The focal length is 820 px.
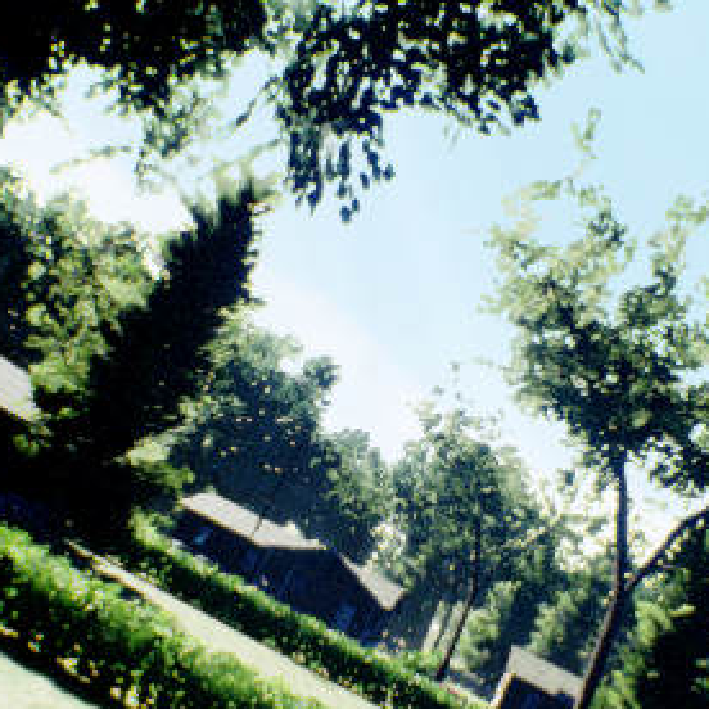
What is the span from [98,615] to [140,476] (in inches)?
845

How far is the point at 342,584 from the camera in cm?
6614

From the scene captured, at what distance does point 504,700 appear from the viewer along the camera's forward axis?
69027 millimetres

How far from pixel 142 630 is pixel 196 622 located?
19.7 meters

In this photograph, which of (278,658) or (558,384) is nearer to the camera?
(558,384)

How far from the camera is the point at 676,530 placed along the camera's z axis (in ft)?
97.8

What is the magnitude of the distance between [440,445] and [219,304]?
26.9 meters

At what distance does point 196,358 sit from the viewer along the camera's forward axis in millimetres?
39317

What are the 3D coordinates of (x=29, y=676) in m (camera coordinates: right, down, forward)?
(-6.27, 6.31, 15.83)

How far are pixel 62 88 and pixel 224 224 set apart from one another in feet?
74.2

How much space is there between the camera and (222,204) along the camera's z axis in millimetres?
40648

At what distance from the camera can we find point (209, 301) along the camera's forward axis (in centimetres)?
3873

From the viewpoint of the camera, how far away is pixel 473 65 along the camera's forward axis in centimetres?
1292

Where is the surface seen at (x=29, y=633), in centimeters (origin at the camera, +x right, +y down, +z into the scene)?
(-691, 601, 1752)

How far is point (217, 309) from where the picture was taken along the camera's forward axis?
40714 millimetres

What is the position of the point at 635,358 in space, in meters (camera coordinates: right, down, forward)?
(9.91, 0.21, 28.37)

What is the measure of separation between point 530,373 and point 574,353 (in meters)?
1.72

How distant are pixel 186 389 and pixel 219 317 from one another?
3799 mm

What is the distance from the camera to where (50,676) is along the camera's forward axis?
16510 mm
